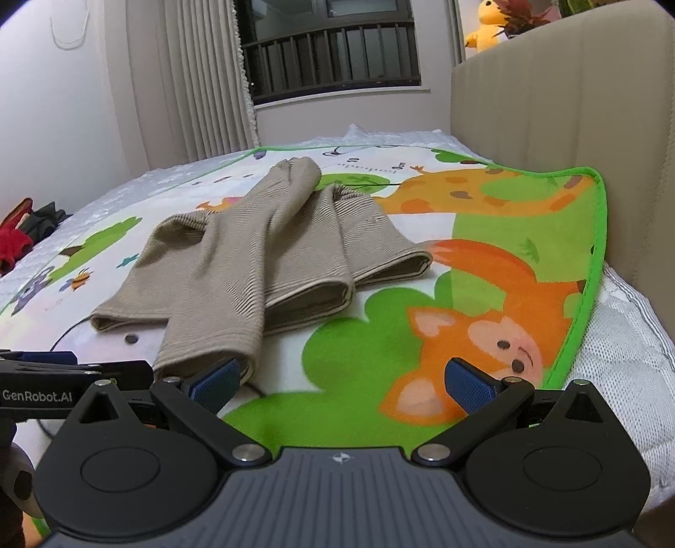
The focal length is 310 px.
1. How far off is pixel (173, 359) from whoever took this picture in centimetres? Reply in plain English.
The z-distance from the camera to pixel (173, 359) is 16.8 centimeters.
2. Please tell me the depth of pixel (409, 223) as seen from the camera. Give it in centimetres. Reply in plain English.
The camera sees pixel (409, 223) at a depth of 37.0 centimeters.
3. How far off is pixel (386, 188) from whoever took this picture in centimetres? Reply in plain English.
The camera is separated from pixel (386, 188) by 50.2 centimeters.
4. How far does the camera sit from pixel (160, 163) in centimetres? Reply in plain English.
In this image, the depth of pixel (160, 163) is roughly 197.1 centimeters.
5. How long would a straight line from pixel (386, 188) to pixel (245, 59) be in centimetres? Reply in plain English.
The vector from pixel (386, 188) to pixel (245, 59) has a length of 228.7 centimeters.
